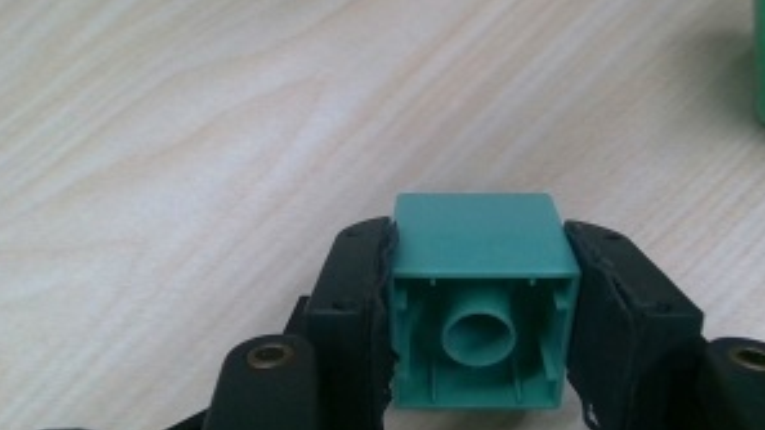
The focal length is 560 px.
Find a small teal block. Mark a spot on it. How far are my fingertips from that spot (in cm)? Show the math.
Where the fingertips would meet: pixel (477, 276), depth ≈ 11.4 cm
Small teal block: pixel (485, 266), depth ≈ 8.4 cm
Forward = object depth - fingertip depth = 8.4 - 11.4 = -3.0 cm
Right of the fingertips ≈ -0.1 cm
Down from the fingertips ≈ -0.3 cm
Distance = sqrt(forward^2 + right^2 + down^2) = sqrt((-3.0)^2 + (-0.1)^2 + (-0.3)^2) = 3.0 cm
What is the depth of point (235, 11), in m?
0.146
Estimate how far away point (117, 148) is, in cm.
13.6
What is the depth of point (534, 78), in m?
0.135
